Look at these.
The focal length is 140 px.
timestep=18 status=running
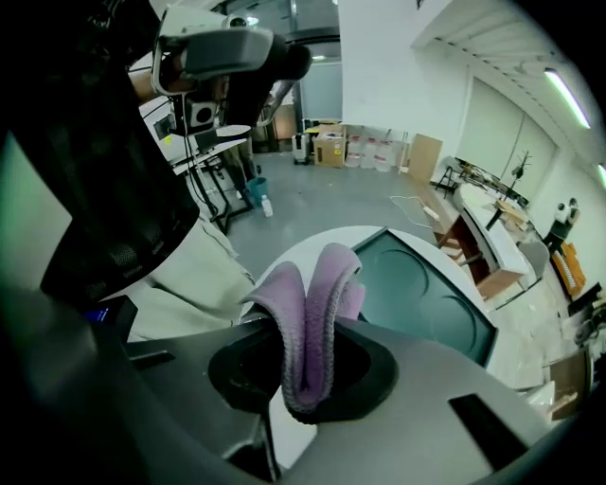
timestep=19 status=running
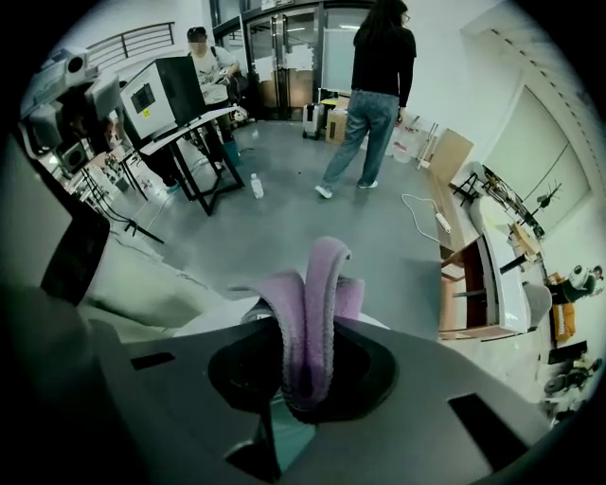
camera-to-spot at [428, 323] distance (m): 0.7
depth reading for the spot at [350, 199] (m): 1.3
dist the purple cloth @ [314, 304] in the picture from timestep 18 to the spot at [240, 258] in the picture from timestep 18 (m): 1.2
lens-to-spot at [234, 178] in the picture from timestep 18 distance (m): 1.2
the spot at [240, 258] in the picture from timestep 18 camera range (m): 1.2
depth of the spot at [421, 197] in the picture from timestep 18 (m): 1.7
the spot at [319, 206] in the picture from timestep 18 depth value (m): 1.5
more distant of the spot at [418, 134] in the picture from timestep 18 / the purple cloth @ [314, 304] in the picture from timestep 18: spot at [418, 134] in the picture from timestep 18
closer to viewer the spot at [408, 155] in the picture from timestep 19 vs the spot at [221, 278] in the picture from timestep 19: spot at [221, 278] in the picture from timestep 19
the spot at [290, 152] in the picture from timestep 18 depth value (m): 3.1
